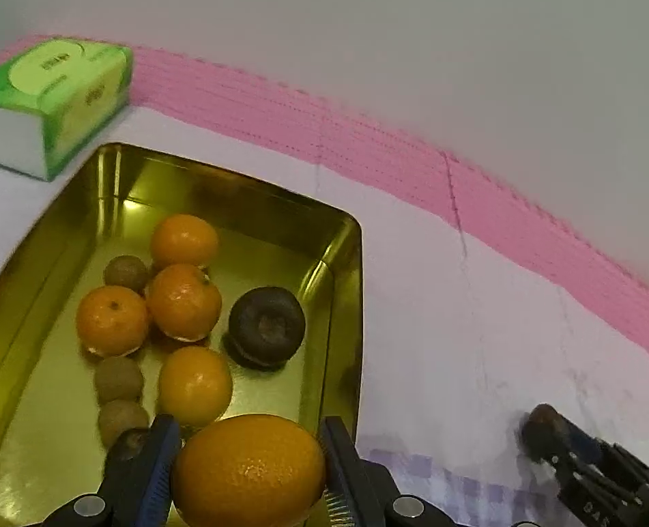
### Report the depth value at pixel [241, 96]. I need it in centimetres. No need to be exact.
Roughly 42 cm

### What's nearer the camera in this picture, pixel [572, 257] or pixel [20, 99]?
Pixel [20, 99]

### Range to pixel [533, 177] (centimetres)? No need to be exact.
Roughly 48 cm

### Estimate the true distance between pixel [20, 99] and pixel [241, 96]. I need it in centimetres. No need to be exact.
Roughly 24 cm

### What is the depth value of pixel [502, 435] (centimetres)? No need to be exact.
Roughly 27 cm

### In three-dimensional space, how far apart are pixel [78, 80] and pixel [533, 177] (centimetres)? No need to be exact.
Roughly 49 cm

### Give an estimate of the distance between pixel [572, 257] and pixel [502, 435]. I need it in centimetres. No need to be exact.
Roughly 32 cm

